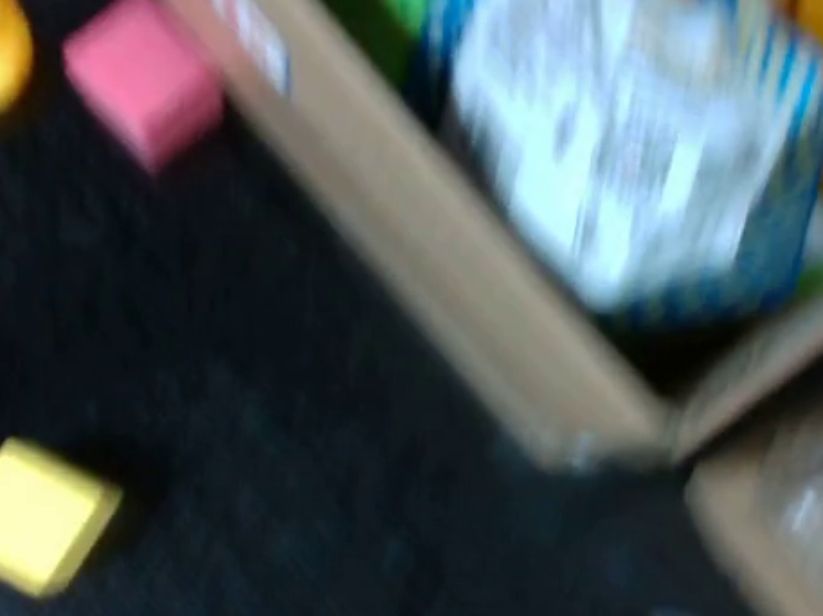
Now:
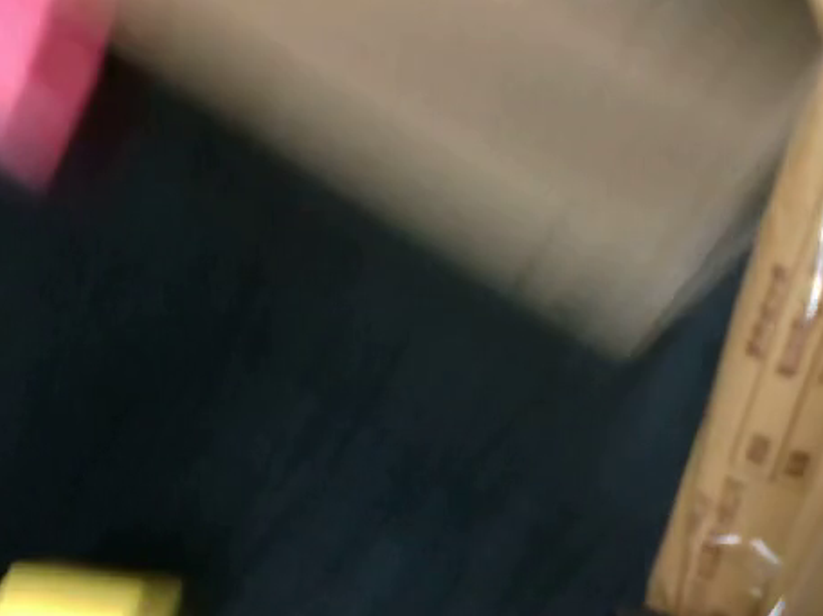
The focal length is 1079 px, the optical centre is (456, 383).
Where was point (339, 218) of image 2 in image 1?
[348, 288]
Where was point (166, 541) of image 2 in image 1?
[117, 468]
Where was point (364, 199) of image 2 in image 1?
[372, 281]
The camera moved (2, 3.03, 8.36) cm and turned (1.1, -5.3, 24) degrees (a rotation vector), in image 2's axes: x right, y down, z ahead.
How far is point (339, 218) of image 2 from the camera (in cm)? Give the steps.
Same point in image 1: (348, 288)
Lens distortion: small
With the camera's turn undone = (348, 288) rotated by (-1.1, 5.3, -24) degrees = (421, 340)
Parallax in y = 340 - 218 = 122 px
Pixels from centre = 340 - 383 = -43 px
Depth = (focal length * move down - pixels from centre * move ahead) / parallax = (1079 * 3.03 - (-43) * 8.36) / 122 = (3269.37 - (-359.48)) / 122 = 3628.85 / 122 = 29.7 cm
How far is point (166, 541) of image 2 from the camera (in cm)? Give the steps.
Same point in image 1: (117, 468)
Lens distortion: small
With the camera's turn undone = (117, 468) rotated by (-1.1, 5.3, -24) degrees = (287, 594)
Parallax in x = 287 - 166 = 121 px
Pixels from centre = 287 - 456 = -169 px
Depth = (focal length * move right - pixels from centre * move ahead) / parallax = (1079 * 2 - (-169) * 8.36) / 121 = (2158 - (-1412.84)) / 121 = 3570.84 / 121 = 29.5 cm
